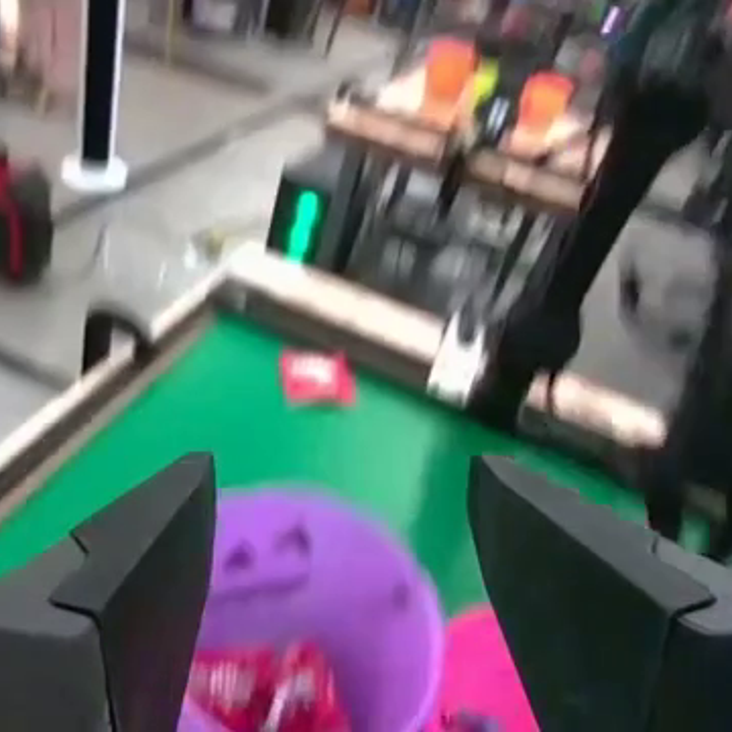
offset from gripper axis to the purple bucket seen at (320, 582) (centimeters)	right: 1.0; down: 25.2
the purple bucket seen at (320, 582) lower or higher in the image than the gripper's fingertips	lower
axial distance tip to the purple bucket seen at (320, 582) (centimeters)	30.2
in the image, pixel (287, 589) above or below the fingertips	below
